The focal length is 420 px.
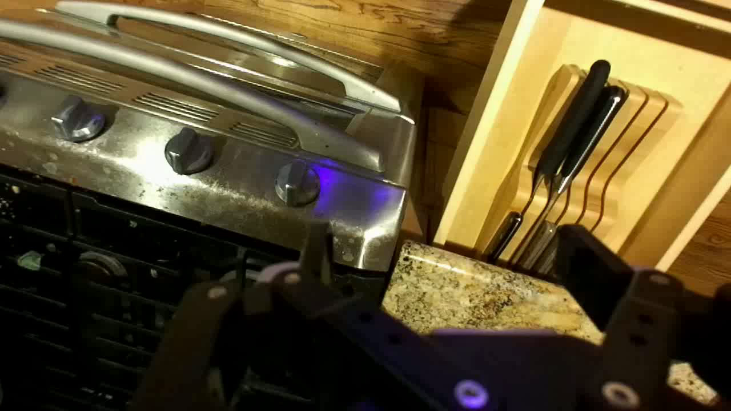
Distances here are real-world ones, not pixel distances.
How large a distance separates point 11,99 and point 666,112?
755 millimetres

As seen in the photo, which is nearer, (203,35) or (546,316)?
(546,316)

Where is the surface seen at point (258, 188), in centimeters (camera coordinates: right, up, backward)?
(-12.1, 2.1, -46.5)

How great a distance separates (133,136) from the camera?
0.480 metres

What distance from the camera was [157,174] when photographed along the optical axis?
0.463 meters

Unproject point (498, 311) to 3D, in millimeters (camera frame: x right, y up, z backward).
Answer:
(156, -126, -503)

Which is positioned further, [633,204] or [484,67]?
[484,67]

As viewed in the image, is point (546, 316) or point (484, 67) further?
point (484, 67)

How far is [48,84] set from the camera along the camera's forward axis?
501mm

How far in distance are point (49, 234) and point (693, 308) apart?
2.112 feet

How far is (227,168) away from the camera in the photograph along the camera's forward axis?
473mm

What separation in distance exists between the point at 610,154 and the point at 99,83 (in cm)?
66.0

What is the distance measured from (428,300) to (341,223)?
146 millimetres

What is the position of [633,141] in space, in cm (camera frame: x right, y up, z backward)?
(32.2, 8.0, -51.0)

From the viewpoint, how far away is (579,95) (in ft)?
1.543

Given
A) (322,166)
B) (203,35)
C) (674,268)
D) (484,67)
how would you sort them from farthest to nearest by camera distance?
(674,268)
(484,67)
(203,35)
(322,166)

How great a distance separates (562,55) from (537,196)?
0.176 metres

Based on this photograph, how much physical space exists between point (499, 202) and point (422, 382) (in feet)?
1.810

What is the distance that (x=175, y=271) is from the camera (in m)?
0.525

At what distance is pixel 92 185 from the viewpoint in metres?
0.481

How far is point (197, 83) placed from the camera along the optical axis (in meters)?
0.507

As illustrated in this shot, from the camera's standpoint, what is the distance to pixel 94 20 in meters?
0.749

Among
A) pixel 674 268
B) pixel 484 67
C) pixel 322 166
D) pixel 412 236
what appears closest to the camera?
pixel 322 166
